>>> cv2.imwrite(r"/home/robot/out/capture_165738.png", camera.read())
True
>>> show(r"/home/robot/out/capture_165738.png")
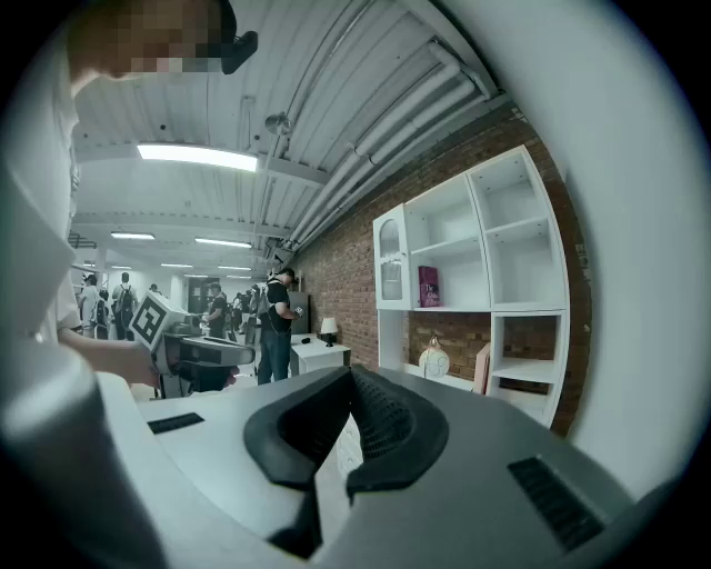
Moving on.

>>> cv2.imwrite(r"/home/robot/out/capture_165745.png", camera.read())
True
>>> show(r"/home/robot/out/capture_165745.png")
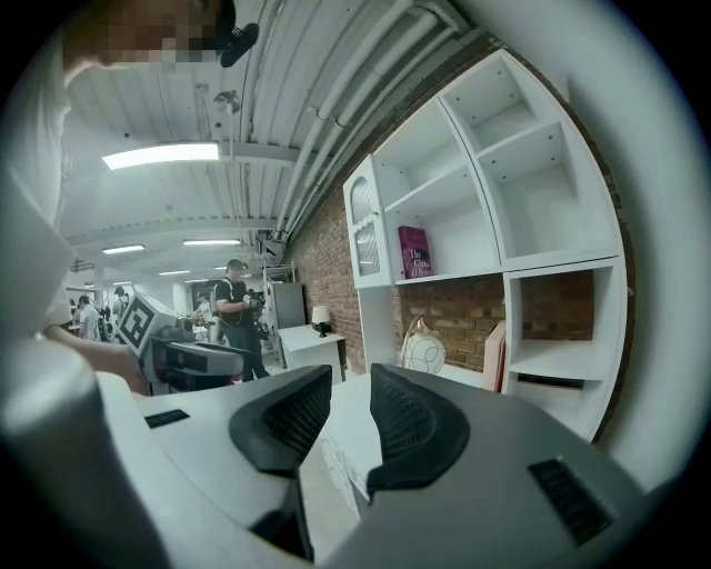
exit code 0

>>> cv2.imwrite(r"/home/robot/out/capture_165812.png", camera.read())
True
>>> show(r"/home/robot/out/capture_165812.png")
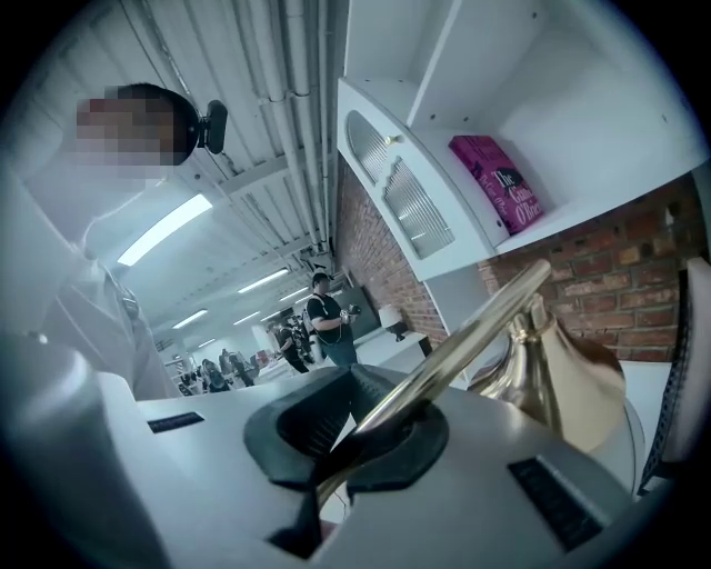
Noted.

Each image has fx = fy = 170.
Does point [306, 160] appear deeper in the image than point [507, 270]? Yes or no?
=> yes
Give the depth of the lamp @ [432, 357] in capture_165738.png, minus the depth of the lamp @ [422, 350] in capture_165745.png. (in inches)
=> 8.1 in
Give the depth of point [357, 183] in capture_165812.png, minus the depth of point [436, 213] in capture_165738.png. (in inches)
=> 11.5 in
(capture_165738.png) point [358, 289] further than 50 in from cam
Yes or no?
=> yes
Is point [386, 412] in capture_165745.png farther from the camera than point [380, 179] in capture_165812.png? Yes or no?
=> no
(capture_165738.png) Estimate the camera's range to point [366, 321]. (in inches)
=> 69.0 in
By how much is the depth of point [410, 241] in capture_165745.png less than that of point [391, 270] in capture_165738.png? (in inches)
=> 13.0 in
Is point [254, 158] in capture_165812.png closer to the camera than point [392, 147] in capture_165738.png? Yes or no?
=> no
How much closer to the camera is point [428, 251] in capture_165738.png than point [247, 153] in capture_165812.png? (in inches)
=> 12.7 in
